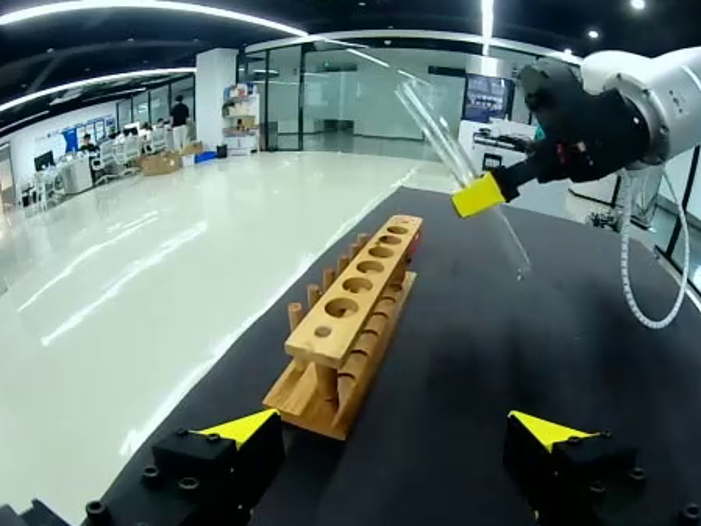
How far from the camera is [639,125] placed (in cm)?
17.7

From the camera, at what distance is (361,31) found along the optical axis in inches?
195.57

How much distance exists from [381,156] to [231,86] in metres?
3.510

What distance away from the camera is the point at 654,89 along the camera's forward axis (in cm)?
15.8

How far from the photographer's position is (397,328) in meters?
0.338

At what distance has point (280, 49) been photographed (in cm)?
561.7

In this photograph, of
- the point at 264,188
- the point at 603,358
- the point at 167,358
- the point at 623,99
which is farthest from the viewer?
the point at 264,188

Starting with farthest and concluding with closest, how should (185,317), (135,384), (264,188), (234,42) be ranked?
(234,42)
(264,188)
(185,317)
(135,384)

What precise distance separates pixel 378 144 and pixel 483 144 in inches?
144.77

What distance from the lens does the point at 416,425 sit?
226mm

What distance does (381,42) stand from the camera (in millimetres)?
5221

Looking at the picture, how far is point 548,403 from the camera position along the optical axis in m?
0.228

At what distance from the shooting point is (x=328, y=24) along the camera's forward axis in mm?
4703

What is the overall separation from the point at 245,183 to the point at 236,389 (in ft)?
15.051

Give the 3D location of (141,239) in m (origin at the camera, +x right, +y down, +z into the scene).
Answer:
(-2.246, -0.303, 2.991)

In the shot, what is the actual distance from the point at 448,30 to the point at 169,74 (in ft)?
19.863

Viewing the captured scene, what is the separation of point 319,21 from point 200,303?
5.129m

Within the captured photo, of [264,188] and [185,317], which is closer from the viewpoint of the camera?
[185,317]

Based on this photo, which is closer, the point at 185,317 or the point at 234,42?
the point at 185,317

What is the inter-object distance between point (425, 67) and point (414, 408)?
6435mm

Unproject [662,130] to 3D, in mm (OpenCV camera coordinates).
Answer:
(250, -125, 164)

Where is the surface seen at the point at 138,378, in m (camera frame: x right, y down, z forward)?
(-1.097, 0.527, 1.330)

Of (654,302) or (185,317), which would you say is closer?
(654,302)
